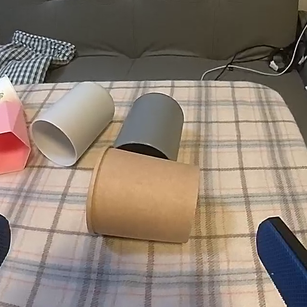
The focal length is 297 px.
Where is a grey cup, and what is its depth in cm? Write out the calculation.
Pixel: (152, 125)
Edges: (126, 118), (182, 130)
Size in pixels = √((182 − 126)² + (130 − 118)²) = 57 px
Actual size ≈ 6.3 cm
Depth = focal length × actual size / size in pixels = 297 × 6.3 / 57 = 32.8 cm
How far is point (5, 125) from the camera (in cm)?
33.7
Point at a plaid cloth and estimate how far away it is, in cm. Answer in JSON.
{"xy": [231, 144], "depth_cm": 36.8}
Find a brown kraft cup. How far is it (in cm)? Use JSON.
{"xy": [142, 201], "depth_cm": 22.9}
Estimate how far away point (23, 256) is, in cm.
26.3
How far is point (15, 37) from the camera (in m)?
1.039
